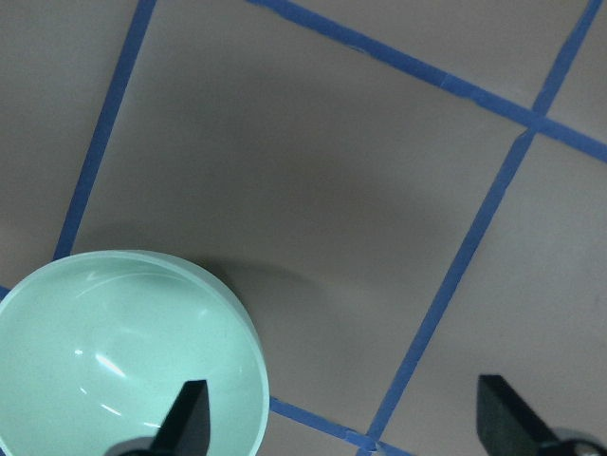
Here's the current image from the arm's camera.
(1) how much distance between gripper fingers and the green bowl @ (115, 361)
Measure in centimetres. Just the number.
Solution: 18.0
